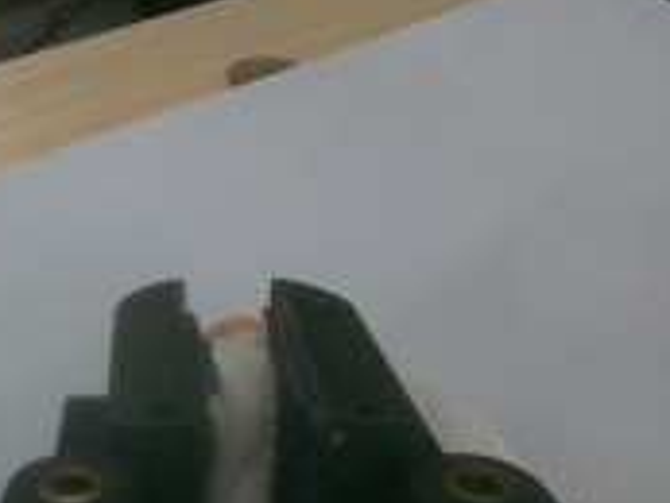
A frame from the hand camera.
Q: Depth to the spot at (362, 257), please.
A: 32.0 centimetres
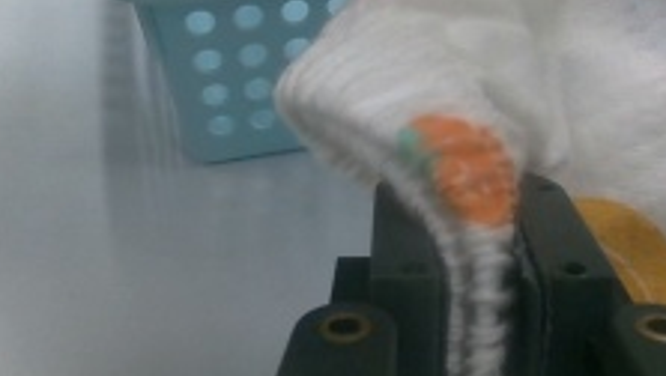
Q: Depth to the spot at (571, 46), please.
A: 11.6 centimetres
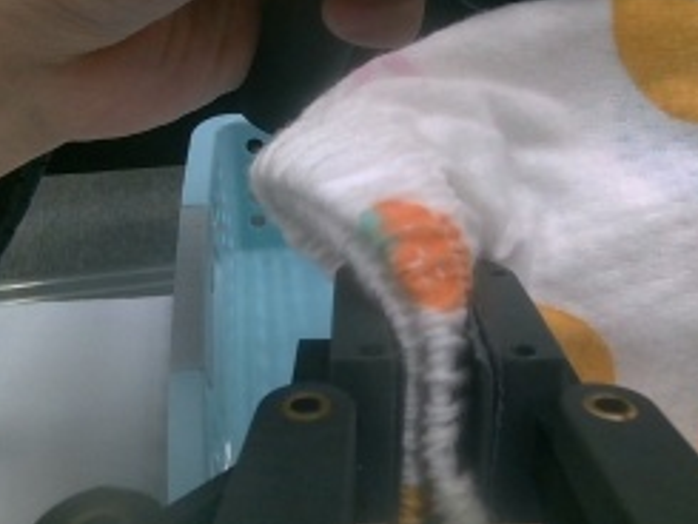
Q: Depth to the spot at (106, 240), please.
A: 130.8 centimetres
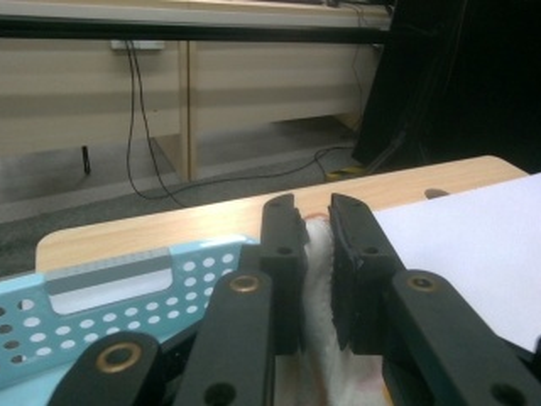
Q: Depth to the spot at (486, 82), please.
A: 126.8 centimetres
